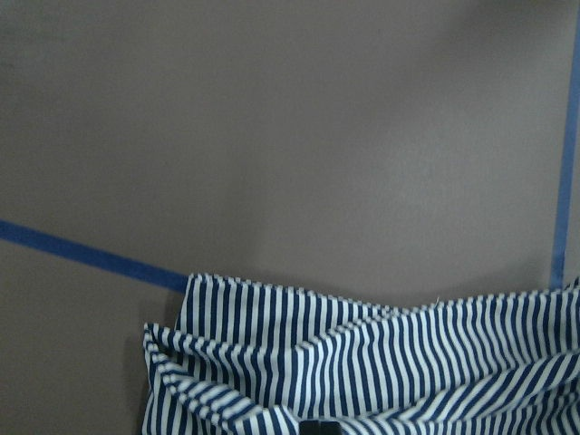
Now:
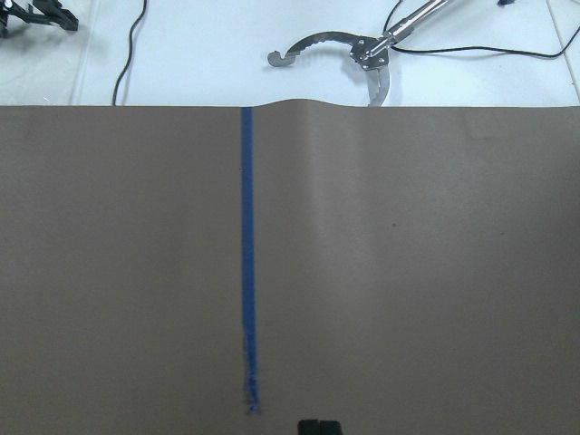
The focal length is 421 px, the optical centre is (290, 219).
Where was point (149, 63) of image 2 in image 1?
out of view
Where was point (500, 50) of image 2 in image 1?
out of view
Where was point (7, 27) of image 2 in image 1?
out of view
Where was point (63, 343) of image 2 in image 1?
out of view
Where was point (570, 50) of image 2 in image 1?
out of view
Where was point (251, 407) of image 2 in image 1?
out of view
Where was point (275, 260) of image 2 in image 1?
out of view
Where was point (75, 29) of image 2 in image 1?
out of view
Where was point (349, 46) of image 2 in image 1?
out of view
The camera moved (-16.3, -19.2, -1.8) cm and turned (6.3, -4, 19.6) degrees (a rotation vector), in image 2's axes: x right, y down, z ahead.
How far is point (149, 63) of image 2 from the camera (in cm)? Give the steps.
Match in image 1: out of view, so can't triangulate
Depth by eye ≈ 53.0 cm
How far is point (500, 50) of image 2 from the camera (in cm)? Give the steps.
Match in image 1: out of view, so can't triangulate
Depth by eye ≈ 55.4 cm
